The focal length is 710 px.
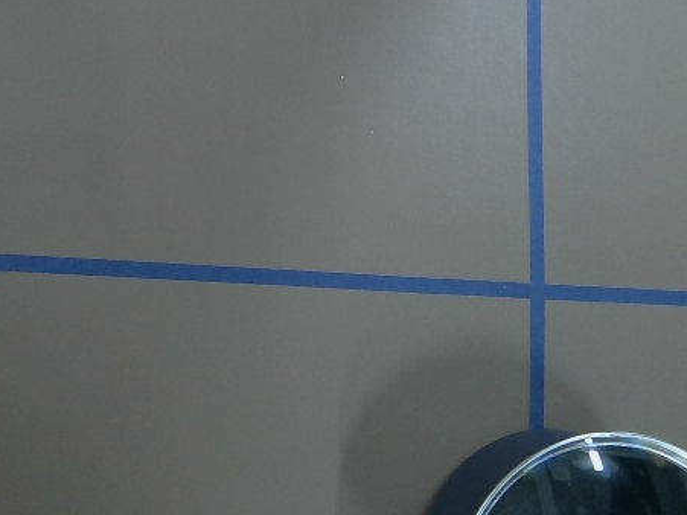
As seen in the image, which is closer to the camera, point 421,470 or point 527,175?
point 421,470

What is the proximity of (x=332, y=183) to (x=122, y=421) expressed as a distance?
0.630 ft

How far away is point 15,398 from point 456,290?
0.27m

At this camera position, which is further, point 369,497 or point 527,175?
point 527,175

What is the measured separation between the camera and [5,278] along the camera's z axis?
41.6 centimetres

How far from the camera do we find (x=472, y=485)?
1.285 ft

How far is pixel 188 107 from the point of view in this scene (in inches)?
17.46

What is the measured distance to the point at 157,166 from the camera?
0.44 meters

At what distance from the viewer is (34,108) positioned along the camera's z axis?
431 mm

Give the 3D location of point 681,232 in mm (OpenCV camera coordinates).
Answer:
(229, -17, 478)

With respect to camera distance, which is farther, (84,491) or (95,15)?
(95,15)

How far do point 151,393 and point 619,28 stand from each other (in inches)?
15.51

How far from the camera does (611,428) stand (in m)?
0.46

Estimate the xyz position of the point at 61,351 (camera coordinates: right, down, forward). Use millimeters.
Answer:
(-165, 55, 415)

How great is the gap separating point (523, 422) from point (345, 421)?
0.12 meters

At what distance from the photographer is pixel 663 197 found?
48.0 centimetres

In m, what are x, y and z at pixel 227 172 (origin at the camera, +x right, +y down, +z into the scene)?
(-0.072, -0.053, 0.442)

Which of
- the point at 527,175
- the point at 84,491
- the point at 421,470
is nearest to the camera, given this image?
the point at 84,491

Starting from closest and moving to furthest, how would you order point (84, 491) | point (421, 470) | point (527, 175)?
point (84, 491) < point (421, 470) < point (527, 175)

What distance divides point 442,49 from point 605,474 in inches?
11.42

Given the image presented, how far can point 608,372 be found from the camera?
459 mm

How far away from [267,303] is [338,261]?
52 mm

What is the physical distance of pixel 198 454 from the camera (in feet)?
1.37
